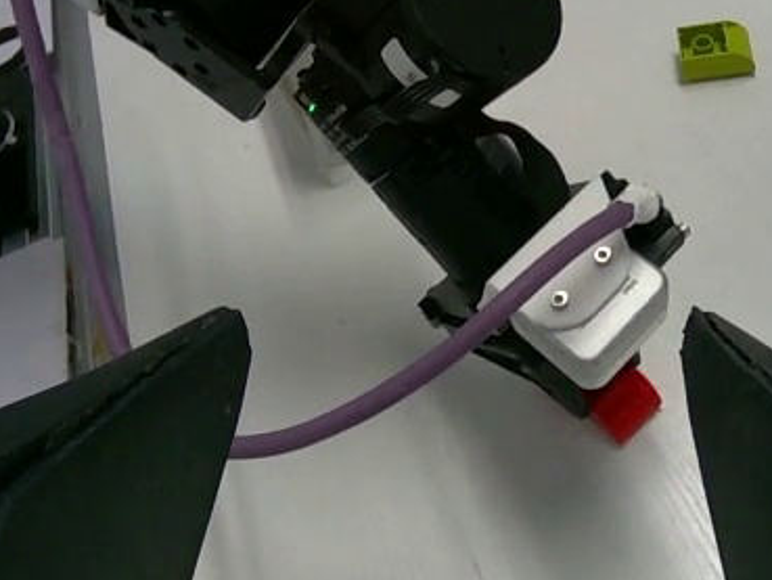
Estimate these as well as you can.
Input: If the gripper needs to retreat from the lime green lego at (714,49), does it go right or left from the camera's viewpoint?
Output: Left.
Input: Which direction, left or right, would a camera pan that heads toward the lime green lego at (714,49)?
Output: Right.
